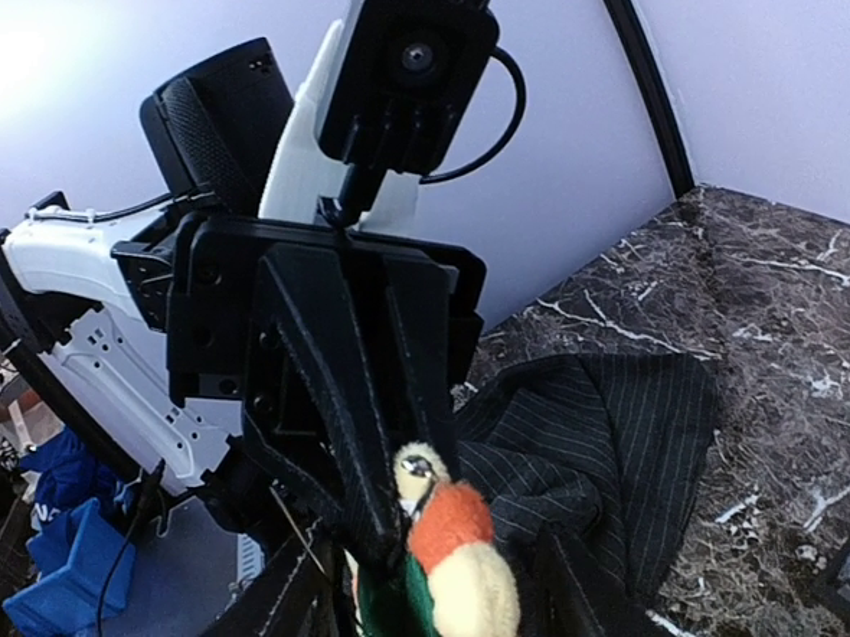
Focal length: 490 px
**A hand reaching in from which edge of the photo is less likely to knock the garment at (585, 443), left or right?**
left

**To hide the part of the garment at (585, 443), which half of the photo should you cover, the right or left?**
right

